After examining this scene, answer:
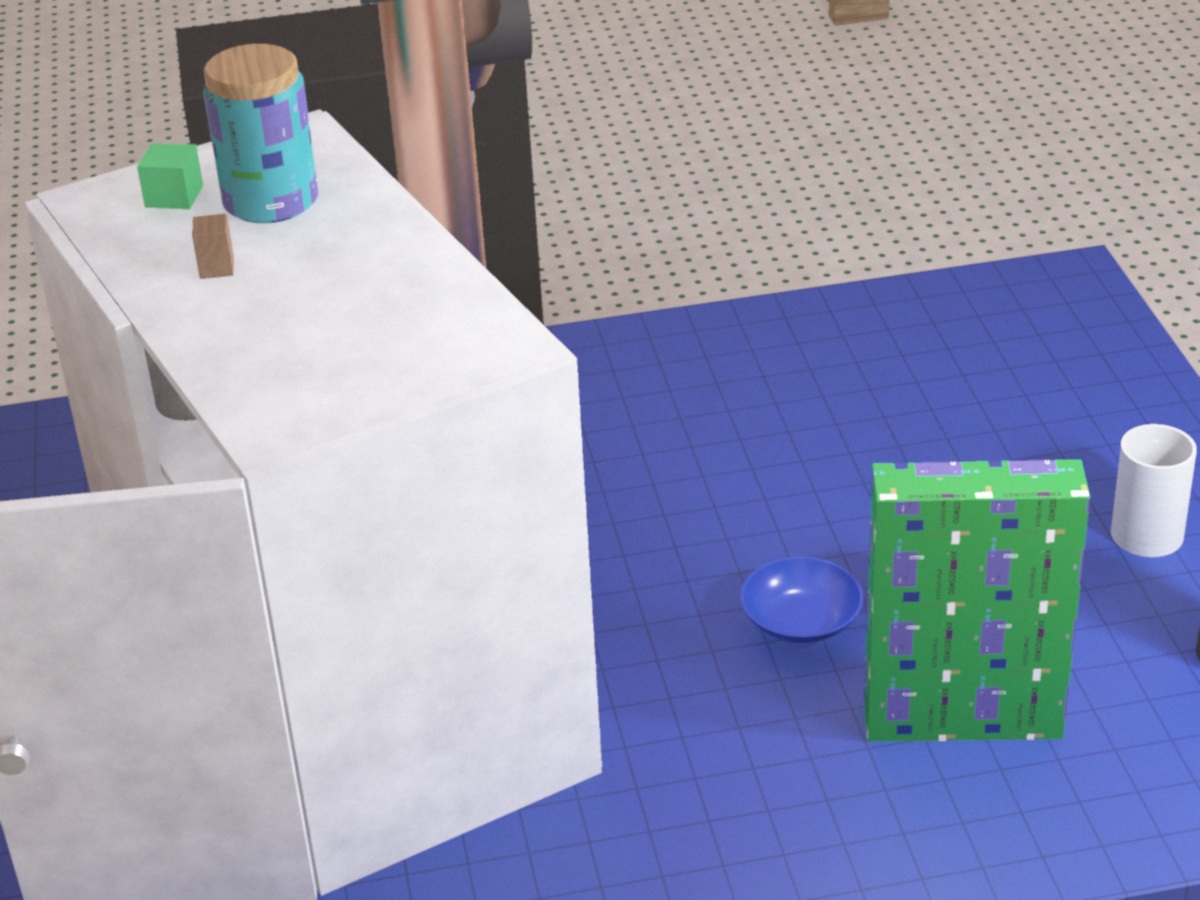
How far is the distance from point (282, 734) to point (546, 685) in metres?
0.254

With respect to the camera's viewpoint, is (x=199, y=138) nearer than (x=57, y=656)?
No

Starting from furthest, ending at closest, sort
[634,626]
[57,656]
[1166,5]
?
[1166,5]
[634,626]
[57,656]

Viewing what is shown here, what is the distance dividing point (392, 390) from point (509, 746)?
38.5cm

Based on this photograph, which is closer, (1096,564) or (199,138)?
(1096,564)

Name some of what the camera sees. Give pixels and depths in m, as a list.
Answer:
- bowl (801, 599): 2.238 m
- box (972, 599): 1.971 m

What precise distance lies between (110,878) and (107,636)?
0.896 feet

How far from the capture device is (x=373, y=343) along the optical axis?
182.2 cm

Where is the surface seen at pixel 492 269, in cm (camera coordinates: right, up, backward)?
(-17.5, 29.4, -365.4)

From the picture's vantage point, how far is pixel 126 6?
5220 mm

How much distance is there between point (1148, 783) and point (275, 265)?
90.4 cm

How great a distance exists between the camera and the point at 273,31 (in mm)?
3535

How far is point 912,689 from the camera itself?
6.686 feet

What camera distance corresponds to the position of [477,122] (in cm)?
349.0

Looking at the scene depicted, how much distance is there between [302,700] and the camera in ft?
5.997

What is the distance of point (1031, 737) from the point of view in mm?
2070

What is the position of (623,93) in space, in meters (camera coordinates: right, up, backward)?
(0.050, 0.758, -4.773)

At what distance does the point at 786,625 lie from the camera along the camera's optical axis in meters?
2.208
